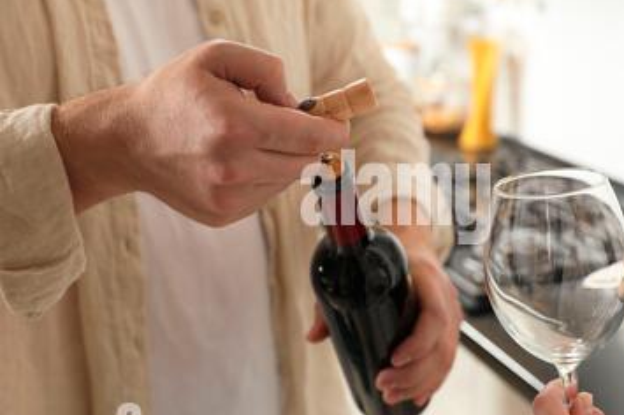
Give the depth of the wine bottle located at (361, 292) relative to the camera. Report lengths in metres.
1.277 m
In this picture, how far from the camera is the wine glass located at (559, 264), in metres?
1.050 m
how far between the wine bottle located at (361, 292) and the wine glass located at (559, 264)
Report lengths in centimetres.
27.7 cm
